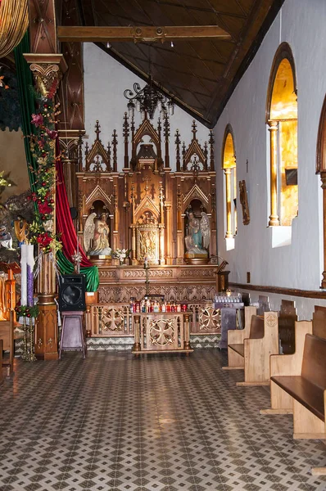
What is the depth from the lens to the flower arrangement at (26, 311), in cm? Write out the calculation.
Edge pixels: (15, 311), (38, 311)
Actual span across the view ≈ 35.8 cm
Span in pixels = 38 - 15 = 23 px
Focal length ≈ 600 px
Depth = focal length · actual span / span in pixels = 600 · 35.8 / 23 = 933.9 cm
